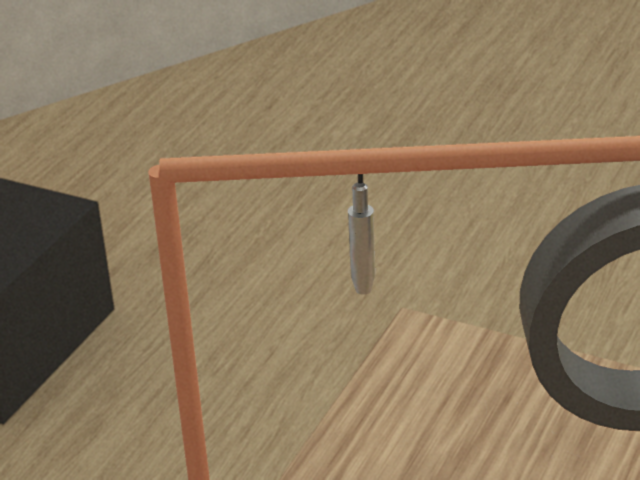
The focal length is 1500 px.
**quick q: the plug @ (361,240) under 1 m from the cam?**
Yes.

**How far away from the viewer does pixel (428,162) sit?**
0.52 m.

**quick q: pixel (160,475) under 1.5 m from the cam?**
No.

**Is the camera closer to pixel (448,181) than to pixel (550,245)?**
No.

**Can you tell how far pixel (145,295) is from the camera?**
2.62 m.

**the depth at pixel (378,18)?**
3.47 m.

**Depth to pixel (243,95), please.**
3.20 m.

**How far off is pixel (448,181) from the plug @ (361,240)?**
2.35 m.

